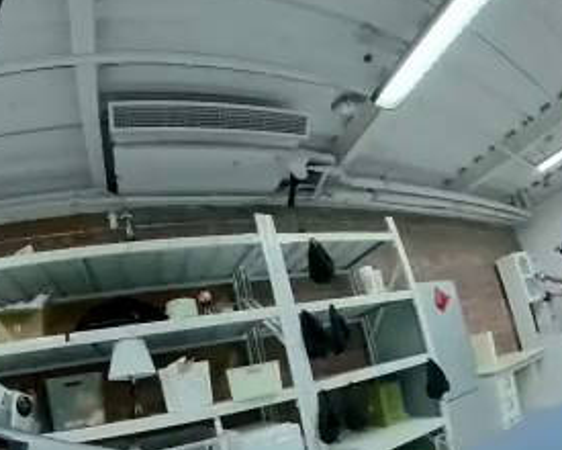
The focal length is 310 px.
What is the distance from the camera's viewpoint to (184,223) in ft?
7.447

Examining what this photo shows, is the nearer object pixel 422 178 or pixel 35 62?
pixel 35 62

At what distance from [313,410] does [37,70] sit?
7.616 ft

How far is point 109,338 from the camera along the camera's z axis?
109.5 cm

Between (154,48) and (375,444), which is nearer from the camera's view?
(375,444)

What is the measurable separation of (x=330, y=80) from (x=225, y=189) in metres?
1.042

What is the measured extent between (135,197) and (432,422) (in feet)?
8.034

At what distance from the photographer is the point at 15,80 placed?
136.6cm

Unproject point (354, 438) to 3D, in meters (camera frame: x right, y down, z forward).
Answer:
(0.487, 1.225, 1.521)

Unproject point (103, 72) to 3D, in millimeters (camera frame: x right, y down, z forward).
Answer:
(-962, -935, 1609)

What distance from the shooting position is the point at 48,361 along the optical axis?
1.179 meters

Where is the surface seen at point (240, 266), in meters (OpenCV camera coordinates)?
(-0.264, 0.267, 1.987)

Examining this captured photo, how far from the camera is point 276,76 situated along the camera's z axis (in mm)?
2059

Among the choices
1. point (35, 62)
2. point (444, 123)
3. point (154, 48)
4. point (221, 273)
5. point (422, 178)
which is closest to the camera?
point (35, 62)

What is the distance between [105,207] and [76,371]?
3.751 feet

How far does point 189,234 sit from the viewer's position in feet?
7.347

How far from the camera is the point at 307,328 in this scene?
1487 millimetres

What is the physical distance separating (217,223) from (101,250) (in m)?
1.144

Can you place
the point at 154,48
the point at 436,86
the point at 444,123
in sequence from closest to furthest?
the point at 154,48, the point at 436,86, the point at 444,123

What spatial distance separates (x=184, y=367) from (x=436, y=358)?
1.522 metres

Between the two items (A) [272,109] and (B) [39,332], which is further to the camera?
(A) [272,109]

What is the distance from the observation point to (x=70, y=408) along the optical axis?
91.7 cm

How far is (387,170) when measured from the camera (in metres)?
3.301
